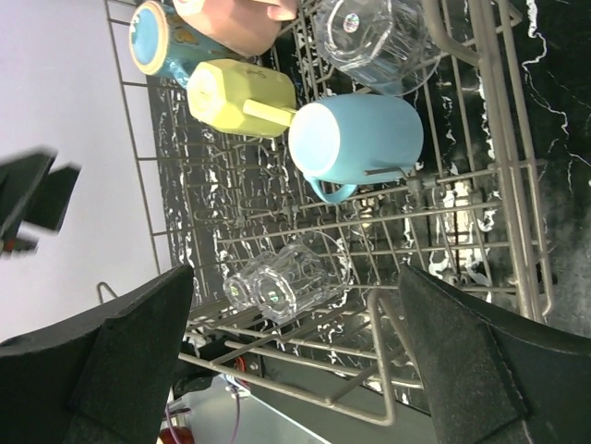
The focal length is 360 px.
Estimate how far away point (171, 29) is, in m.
0.421
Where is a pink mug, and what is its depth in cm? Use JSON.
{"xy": [245, 25], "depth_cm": 40.2}
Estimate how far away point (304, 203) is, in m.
0.506
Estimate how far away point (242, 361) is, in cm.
68.6
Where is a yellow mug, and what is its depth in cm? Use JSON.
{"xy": [241, 97], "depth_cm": 37.8}
